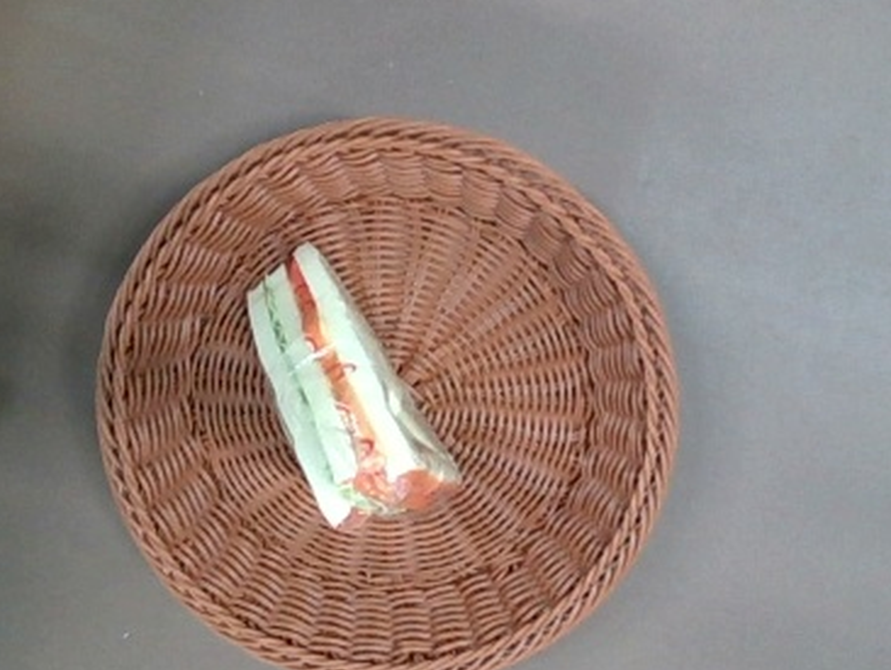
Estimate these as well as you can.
Operator: I'm curious how wide the basket is. Measure in millimetres. Format: JSON
Robot: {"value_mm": 293}
